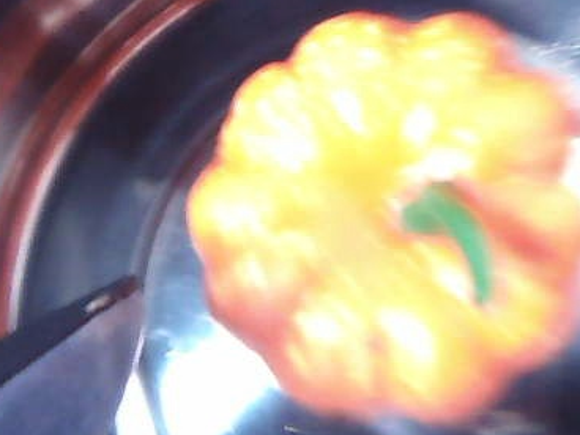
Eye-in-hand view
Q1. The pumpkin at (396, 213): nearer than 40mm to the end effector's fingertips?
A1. Yep

